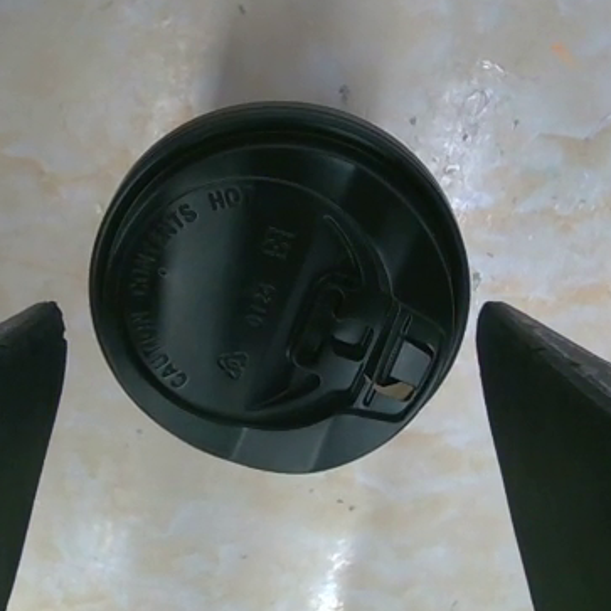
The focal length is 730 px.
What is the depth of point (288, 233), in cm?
15.9
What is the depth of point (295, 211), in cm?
15.8
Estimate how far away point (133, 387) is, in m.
0.17
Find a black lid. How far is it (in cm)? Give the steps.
Pixel: (281, 260)
Edges: (111, 207), (451, 362)
Apparent size = √((451 − 111)² + (362 − 207)²) = 374 px
True size ≈ 8.5 cm
Depth = focal length × true size ÷ apparent size = 730 × 8.5 ÷ 374 = 16.6 cm
